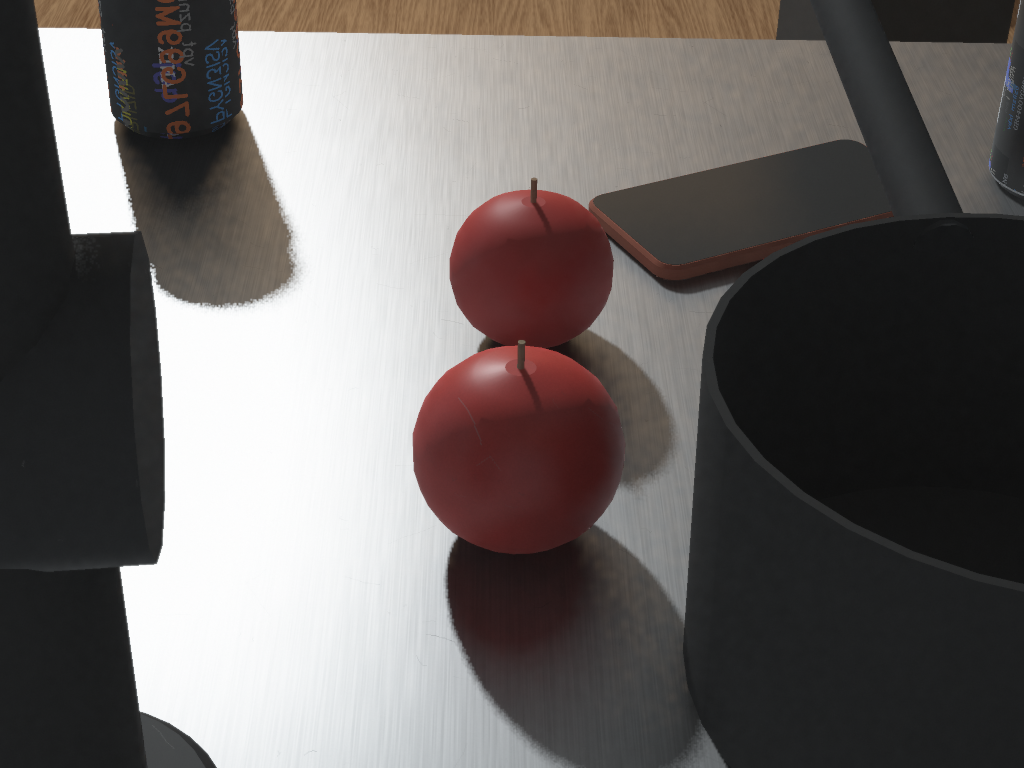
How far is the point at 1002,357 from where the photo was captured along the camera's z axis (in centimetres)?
60.8

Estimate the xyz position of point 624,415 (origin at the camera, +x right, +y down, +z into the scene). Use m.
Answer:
(0.044, 0.012, 0.681)

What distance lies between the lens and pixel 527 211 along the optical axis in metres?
0.690

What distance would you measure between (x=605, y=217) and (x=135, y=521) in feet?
1.531

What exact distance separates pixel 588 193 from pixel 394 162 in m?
0.100

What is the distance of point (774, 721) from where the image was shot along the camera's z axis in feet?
1.629

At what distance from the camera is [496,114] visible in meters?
0.908

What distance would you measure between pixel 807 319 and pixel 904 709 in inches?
6.47

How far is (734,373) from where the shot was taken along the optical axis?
0.557 meters

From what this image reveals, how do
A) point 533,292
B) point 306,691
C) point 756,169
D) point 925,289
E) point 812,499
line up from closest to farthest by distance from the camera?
point 812,499 → point 306,691 → point 925,289 → point 533,292 → point 756,169

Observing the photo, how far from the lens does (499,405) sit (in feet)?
1.876

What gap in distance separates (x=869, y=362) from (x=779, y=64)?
0.402 meters

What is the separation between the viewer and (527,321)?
68.8 cm

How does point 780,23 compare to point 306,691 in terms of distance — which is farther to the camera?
point 780,23

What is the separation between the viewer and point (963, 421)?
2.048ft

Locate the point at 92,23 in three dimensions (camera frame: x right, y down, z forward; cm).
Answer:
(-76.6, -65.8, 316.3)

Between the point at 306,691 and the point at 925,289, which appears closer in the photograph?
the point at 306,691
